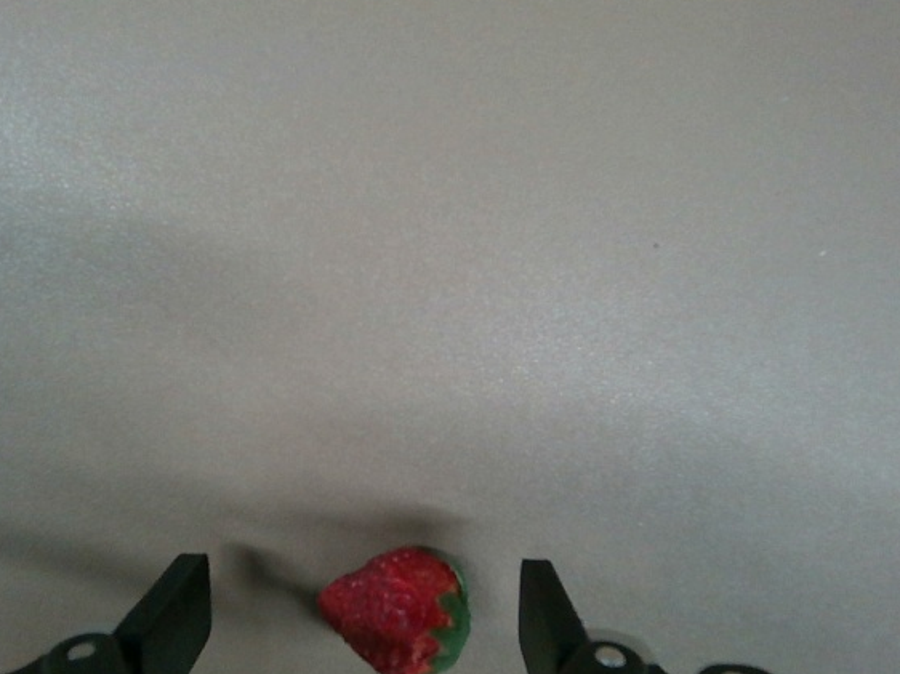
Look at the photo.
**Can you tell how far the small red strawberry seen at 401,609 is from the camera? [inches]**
Looks like 5.9 inches.

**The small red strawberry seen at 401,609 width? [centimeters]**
About 3.2 centimeters.

